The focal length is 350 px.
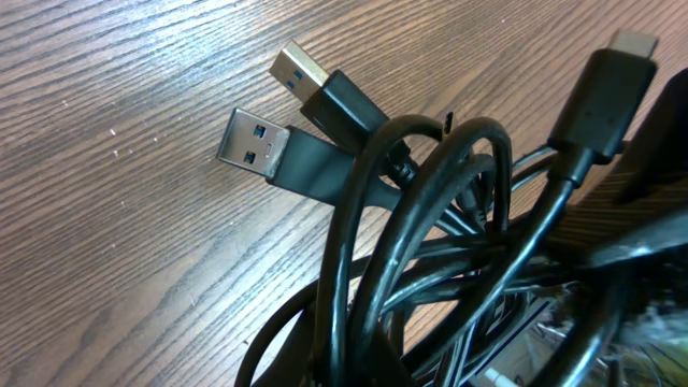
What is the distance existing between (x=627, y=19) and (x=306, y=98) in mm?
422

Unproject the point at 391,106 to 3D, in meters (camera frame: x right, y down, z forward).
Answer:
(0.033, -0.062, 0.249)

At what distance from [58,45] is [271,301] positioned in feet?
0.602

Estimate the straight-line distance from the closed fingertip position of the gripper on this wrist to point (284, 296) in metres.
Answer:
0.160

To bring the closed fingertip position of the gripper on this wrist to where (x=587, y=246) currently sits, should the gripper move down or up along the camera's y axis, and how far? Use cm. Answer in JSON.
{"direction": "up", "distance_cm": 2.4}

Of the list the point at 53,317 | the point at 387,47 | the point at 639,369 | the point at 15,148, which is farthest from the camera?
the point at 639,369

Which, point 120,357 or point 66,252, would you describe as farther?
point 120,357

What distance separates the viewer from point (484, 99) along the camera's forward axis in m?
0.285

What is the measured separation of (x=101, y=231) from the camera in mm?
186

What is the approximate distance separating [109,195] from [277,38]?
0.127m

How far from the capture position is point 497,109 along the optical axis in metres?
0.295

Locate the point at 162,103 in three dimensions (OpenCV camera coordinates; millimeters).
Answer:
(-97, -48, 185)

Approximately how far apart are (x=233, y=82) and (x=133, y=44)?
51mm

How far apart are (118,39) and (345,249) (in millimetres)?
177

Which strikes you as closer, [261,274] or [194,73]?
[194,73]

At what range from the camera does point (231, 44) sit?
19.4 cm

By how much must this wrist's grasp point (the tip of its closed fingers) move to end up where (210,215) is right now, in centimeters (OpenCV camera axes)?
(-8.0, -2.1, 11.4)

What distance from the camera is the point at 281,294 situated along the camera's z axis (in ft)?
0.797

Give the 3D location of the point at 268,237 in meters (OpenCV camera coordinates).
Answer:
(-0.050, 0.028, 0.229)

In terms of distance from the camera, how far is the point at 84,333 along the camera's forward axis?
193 mm

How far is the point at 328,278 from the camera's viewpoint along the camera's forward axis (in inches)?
2.47

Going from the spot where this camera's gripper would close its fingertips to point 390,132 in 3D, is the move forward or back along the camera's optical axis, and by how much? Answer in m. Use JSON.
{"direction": "back", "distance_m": 0.022}

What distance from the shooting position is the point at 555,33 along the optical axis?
0.306 m

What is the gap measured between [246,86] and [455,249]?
0.537ft

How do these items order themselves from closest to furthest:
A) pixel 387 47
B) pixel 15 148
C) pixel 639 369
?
pixel 15 148
pixel 387 47
pixel 639 369

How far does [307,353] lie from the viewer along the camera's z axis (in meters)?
0.064
